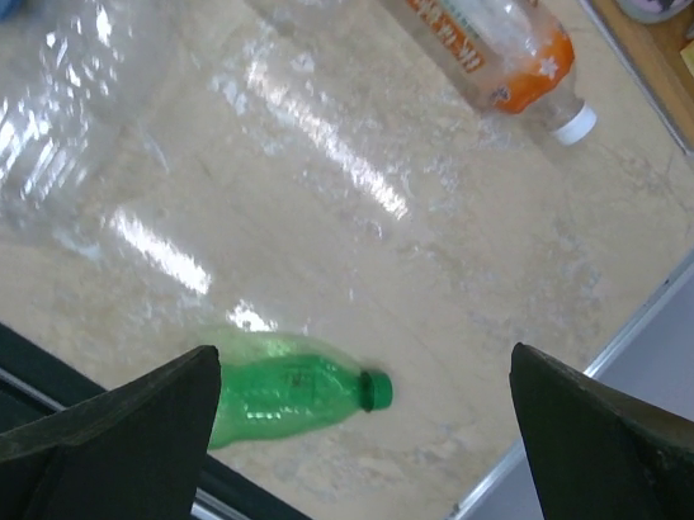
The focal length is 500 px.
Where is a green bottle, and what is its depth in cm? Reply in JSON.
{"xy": [287, 384], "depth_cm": 34.7}
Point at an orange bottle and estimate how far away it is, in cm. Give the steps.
Pixel: (501, 46)
Endpoints: (453, 80), (540, 3)
Span in the image = √((540 − 453)² + (80 − 3)²) = 116 px
Real span ≈ 7.7 cm
Depth = focal length × real span ÷ span in the image = 500 × 7.7 ÷ 116 = 33.2 cm
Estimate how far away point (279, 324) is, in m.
0.387
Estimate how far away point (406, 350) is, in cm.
41.4
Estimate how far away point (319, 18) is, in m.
0.339
